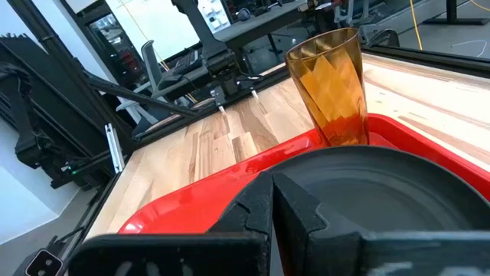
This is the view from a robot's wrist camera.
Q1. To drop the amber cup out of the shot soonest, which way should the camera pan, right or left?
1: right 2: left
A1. 2: left

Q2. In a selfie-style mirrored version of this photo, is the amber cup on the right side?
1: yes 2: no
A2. 2: no

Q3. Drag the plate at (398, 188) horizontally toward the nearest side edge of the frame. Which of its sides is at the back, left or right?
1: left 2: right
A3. 1: left

